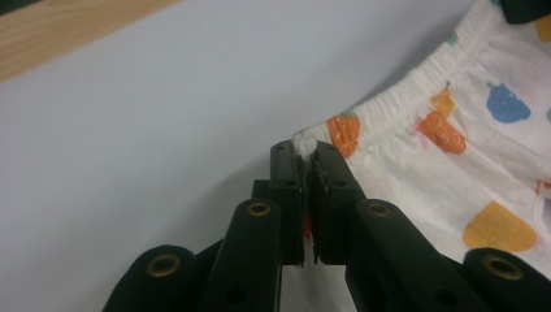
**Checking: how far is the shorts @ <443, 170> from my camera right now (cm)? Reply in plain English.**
Along the camera's viewing axis, the shorts @ <443, 170> is 14.5cm out.

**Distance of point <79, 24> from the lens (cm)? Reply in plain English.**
The depth of point <79, 24> is 22.7cm.

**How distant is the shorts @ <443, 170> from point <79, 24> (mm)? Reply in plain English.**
The distance of point <79, 24> from the shorts @ <443, 170> is about 284mm.

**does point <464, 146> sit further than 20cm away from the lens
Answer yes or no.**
No

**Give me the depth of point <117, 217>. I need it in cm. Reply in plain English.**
The estimated depth of point <117, 217> from the camera is 13.7cm.

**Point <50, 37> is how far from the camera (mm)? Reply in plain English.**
Point <50, 37> lies at roughly 219mm from the camera.

